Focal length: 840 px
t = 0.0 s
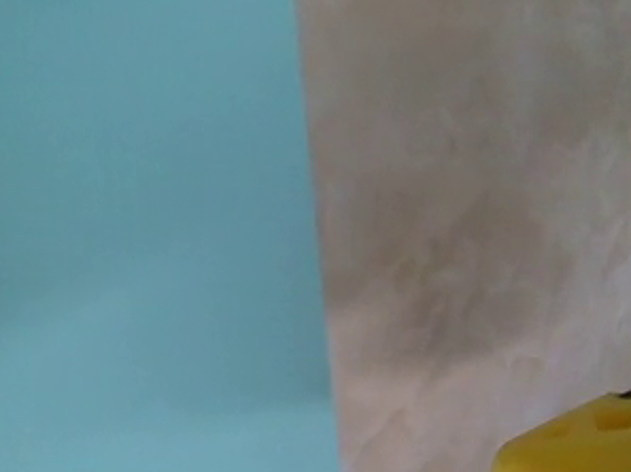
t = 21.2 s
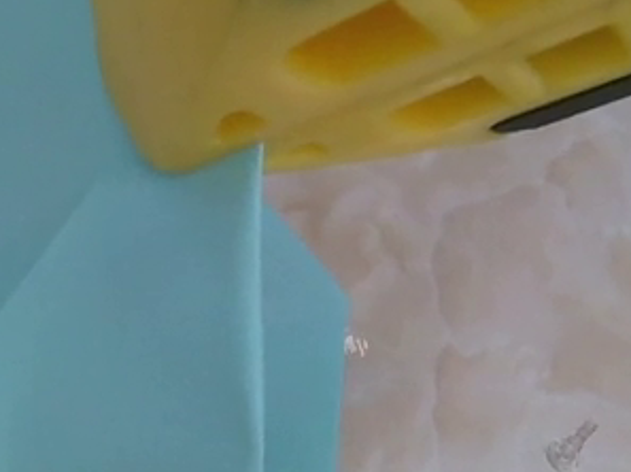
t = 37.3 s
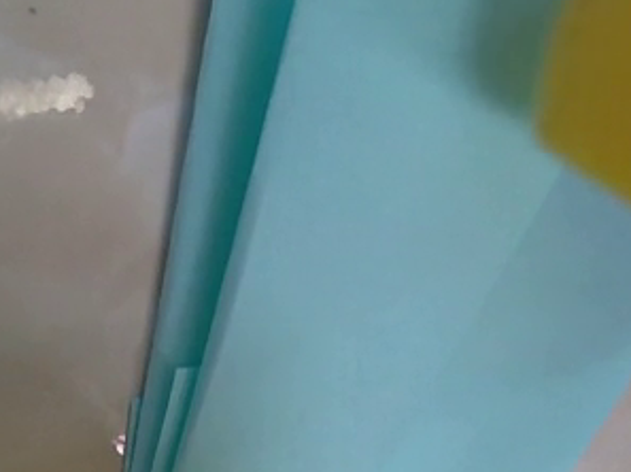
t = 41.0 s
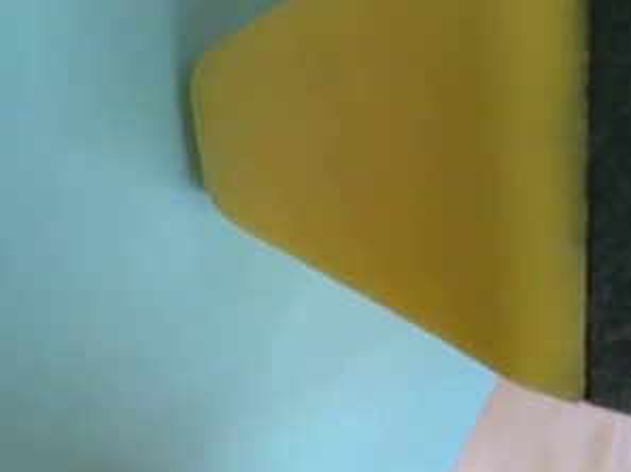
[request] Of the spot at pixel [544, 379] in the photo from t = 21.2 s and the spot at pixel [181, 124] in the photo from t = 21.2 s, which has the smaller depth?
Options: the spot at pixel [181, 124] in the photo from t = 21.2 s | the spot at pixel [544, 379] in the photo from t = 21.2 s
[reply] the spot at pixel [181, 124] in the photo from t = 21.2 s
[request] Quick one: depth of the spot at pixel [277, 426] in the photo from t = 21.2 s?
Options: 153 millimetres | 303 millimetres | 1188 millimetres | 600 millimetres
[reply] 153 millimetres
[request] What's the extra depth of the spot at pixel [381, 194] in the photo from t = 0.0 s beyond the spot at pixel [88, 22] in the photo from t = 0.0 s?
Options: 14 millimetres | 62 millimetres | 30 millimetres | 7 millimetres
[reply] 62 millimetres
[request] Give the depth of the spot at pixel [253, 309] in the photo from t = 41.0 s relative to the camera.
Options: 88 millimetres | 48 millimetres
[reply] 88 millimetres
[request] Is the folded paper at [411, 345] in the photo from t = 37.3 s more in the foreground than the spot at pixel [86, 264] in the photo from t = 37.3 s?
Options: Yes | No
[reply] No
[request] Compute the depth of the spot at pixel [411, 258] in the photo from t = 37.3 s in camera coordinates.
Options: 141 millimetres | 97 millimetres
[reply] 97 millimetres
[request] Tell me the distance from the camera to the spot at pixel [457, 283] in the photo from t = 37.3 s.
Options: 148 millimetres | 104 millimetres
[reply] 104 millimetres
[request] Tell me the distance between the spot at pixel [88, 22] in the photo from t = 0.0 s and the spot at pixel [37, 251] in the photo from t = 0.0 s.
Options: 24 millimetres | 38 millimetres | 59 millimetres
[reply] 38 millimetres
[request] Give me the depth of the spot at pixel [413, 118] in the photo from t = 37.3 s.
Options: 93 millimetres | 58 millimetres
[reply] 93 millimetres
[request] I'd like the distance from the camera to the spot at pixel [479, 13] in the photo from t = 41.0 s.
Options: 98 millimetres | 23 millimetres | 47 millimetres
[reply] 47 millimetres
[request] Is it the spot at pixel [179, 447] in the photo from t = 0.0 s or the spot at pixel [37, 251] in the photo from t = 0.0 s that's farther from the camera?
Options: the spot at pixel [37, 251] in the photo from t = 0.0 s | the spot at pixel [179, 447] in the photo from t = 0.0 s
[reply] the spot at pixel [179, 447] in the photo from t = 0.0 s
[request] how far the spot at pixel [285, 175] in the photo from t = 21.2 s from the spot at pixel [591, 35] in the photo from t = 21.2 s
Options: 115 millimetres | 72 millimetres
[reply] 115 millimetres
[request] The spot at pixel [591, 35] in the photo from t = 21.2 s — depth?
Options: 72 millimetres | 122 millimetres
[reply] 72 millimetres
